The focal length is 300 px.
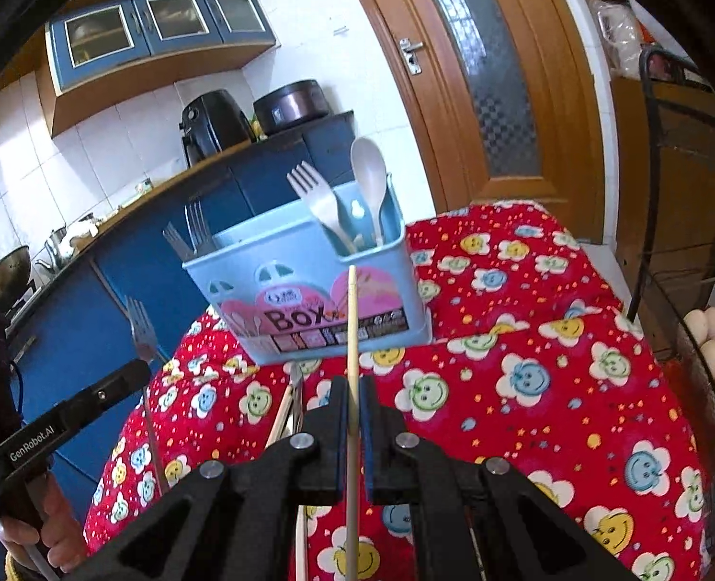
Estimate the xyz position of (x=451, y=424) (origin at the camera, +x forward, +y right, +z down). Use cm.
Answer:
(17.3, 6.3, 8.8)

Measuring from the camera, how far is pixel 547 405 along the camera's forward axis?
0.152 metres

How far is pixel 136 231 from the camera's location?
521 mm

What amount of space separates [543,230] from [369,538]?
0.371 metres

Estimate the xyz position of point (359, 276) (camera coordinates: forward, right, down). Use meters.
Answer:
(0.210, 0.001, -0.010)

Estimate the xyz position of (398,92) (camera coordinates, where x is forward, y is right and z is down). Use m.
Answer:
(1.092, 0.187, -0.892)

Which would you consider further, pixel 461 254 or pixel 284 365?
pixel 461 254

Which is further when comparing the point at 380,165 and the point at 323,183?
the point at 323,183

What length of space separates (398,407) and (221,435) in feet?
0.548

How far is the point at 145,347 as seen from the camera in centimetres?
15.7

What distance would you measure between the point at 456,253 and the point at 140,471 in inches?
17.79

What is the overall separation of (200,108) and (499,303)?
110.9 centimetres

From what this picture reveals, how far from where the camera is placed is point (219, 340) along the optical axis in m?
0.376

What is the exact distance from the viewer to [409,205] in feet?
4.832

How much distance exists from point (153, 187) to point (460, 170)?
133.1 cm

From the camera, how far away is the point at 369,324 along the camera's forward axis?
0.776ft

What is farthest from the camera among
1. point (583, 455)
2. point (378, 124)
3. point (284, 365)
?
point (378, 124)

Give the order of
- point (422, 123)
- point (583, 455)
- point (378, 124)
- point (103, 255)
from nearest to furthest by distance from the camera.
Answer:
point (583, 455) → point (103, 255) → point (422, 123) → point (378, 124)

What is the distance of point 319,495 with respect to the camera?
6.2 cm

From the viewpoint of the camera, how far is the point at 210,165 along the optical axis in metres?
0.676

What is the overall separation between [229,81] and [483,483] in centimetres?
180.8

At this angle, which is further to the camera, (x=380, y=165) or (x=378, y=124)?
(x=378, y=124)

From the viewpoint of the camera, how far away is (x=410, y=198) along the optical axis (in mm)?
1444
